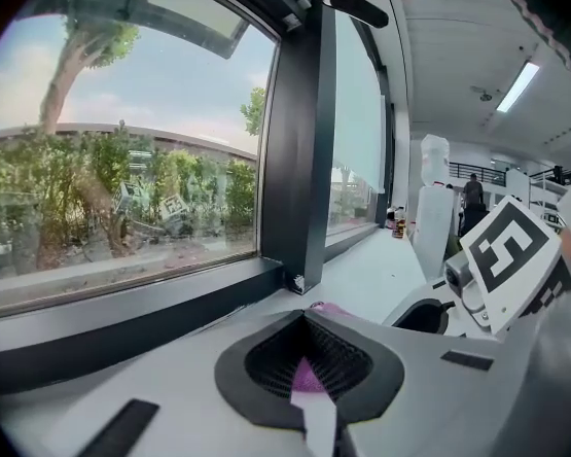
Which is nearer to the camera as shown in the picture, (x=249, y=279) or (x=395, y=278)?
(x=249, y=279)

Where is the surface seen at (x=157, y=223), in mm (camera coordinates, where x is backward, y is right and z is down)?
(-202, -192, -9)

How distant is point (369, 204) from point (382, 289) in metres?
1.093

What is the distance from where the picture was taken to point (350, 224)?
857 millimetres

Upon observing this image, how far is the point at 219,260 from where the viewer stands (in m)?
0.278

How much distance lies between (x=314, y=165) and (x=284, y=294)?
232 mm

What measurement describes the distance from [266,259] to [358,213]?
0.847 meters

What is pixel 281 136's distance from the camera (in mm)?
270

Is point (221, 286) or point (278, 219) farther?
point (278, 219)

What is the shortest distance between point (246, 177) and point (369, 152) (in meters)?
1.102

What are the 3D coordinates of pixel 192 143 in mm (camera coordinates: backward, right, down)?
(-220, -152, -138)

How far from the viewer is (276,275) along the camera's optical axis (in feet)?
0.905

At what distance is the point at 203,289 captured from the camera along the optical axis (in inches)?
7.35

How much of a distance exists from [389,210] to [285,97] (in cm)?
175.2

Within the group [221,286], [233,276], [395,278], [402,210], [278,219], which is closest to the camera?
[221,286]

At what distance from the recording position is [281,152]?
272 mm

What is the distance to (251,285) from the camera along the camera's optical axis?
0.769 ft

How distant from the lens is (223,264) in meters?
0.275

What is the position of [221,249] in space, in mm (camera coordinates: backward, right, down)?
(-288, -123, 40)

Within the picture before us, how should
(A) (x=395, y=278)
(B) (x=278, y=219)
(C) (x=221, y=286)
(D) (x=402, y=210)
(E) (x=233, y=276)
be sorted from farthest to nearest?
1. (D) (x=402, y=210)
2. (A) (x=395, y=278)
3. (B) (x=278, y=219)
4. (E) (x=233, y=276)
5. (C) (x=221, y=286)

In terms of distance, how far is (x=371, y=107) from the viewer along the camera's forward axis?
990 millimetres

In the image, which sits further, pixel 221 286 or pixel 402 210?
pixel 402 210

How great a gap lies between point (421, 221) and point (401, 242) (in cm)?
49.5
